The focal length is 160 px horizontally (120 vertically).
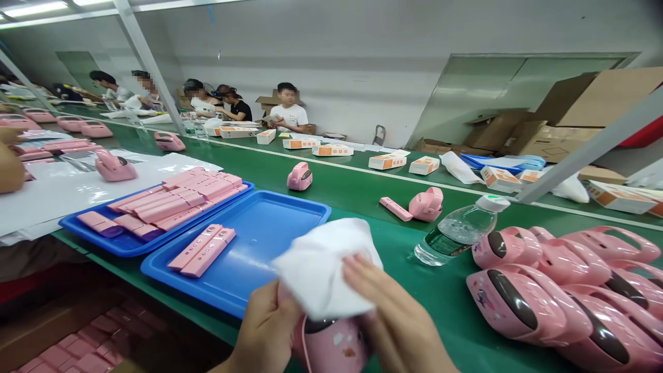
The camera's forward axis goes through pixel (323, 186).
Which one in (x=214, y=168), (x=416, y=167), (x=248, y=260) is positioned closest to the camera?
(x=248, y=260)

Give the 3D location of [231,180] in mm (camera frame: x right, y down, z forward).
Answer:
(-277, -26, 490)

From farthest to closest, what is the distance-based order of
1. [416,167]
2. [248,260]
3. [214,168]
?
[416,167]
[214,168]
[248,260]

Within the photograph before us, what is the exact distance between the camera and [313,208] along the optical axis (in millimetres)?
463

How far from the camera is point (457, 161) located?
0.898 meters

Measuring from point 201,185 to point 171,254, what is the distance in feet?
0.763

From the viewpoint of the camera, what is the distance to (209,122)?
1378 mm

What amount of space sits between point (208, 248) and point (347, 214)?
1.154 feet

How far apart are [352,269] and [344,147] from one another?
0.991 m

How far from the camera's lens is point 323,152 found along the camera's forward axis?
96.8 centimetres

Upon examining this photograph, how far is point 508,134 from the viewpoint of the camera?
217.7 centimetres

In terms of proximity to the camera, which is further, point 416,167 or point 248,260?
point 416,167

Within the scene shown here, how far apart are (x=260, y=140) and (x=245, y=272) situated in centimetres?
104.8

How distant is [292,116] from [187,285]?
1.971 m

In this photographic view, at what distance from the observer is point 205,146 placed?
3.739 ft

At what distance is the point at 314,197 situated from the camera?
1.889 feet

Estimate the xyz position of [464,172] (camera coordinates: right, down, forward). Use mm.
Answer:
(750, -103, 857)

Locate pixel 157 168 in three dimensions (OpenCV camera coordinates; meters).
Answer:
(-0.635, -0.097, 0.622)

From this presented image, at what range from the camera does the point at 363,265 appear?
0.179m

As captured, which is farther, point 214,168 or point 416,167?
point 416,167

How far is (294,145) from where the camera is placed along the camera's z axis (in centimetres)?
106.1

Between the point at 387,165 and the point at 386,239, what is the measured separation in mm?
581
